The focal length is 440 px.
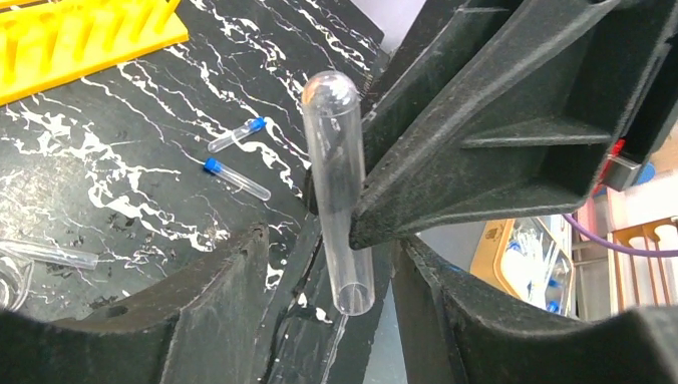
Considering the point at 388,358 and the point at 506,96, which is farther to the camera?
the point at 388,358

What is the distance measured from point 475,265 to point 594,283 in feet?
6.070

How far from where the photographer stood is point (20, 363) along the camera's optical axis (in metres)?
0.037

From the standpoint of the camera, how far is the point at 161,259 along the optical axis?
42.2 centimetres

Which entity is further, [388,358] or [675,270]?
[675,270]

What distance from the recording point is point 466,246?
0.737 meters

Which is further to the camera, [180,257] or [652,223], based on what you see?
[652,223]

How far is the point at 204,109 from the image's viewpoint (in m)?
0.502

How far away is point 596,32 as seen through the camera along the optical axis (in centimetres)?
11.6

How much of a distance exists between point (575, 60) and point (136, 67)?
1.514 feet

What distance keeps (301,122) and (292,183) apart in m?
0.094

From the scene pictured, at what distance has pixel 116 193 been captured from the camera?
414mm

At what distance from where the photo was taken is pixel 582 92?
0.403ft

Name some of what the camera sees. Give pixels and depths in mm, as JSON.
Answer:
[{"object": "tube", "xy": [337, 194], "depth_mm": 102}, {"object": "yellow rack", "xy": [46, 14], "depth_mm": 399}]

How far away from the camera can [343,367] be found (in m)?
0.512

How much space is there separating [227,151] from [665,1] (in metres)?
0.453

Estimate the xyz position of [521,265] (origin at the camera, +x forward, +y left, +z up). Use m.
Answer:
(0.756, -0.314, -0.126)

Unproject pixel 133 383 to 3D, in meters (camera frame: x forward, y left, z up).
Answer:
(0.054, 0.026, -0.024)
